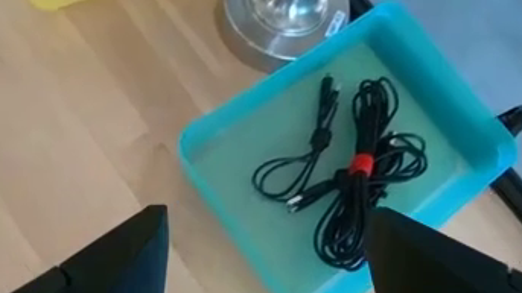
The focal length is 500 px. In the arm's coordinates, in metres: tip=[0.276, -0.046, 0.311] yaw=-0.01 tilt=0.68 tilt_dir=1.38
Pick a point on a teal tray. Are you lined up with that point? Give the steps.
Teal tray: pixel (256, 129)
Going straight down, the gripper lands at: (185, 281)
Offset right in the image ≈ 0.064 m
Offset up in the image ≈ 0.140 m
Image right, in the arm's axes = (cos(yaw), sin(yaw)) = (cos(-0.01), sin(-0.01)) = (1.000, -0.010)
Image up, in the arm's axes = (-sin(yaw), cos(yaw)) = (0.010, 1.000)
Move = offset right × image right + offset up × image up = 0.064 × (1.000, -0.010) + 0.140 × (0.010, 1.000) = (0.065, 0.139) m
Goal = tip + move = (0.276, -0.046) + (0.065, 0.139) = (0.341, 0.093) m
Distance to move = √(0.065² + 0.139²) = 0.153 m
Lined up (within 0.02 m)? 0.153 ≥ 0.02, so no
